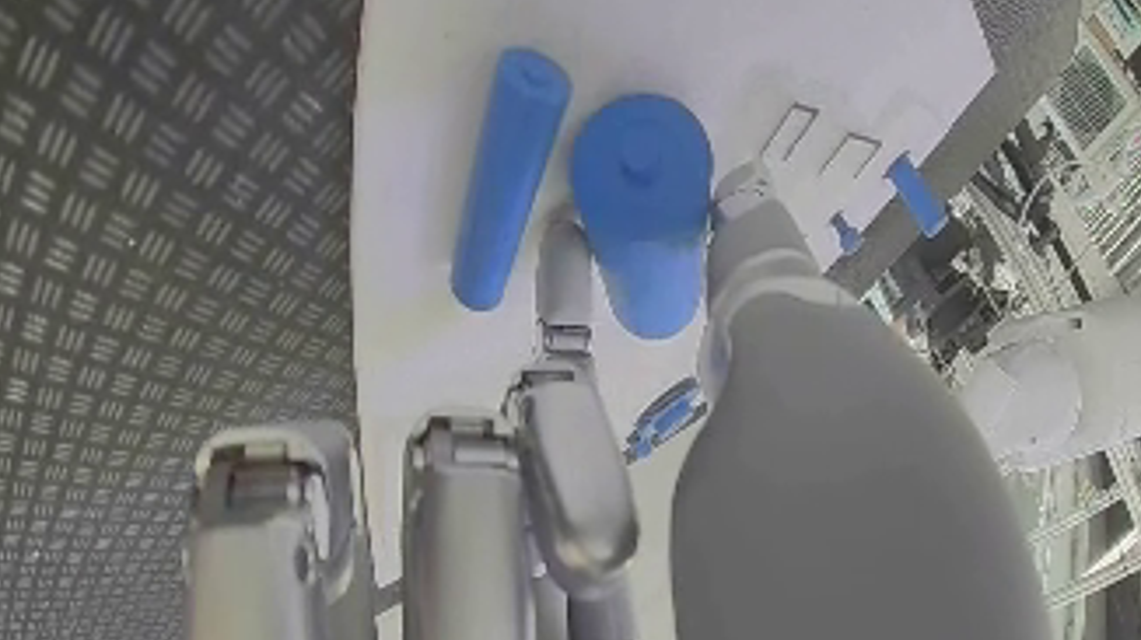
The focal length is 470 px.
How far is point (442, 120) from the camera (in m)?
0.08
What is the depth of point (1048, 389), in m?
0.31
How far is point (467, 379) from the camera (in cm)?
16.5
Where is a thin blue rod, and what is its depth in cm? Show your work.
Position in the image: (509, 173)
Endpoints: (475, 309), (539, 55)
Apparent size = √((539 - 475)² + (309 - 55)²) = 262 px
Actual size ≈ 5.0 cm
Depth = focal length · actual size / apparent size = 470 · 5.0 / 262 = 9.0 cm
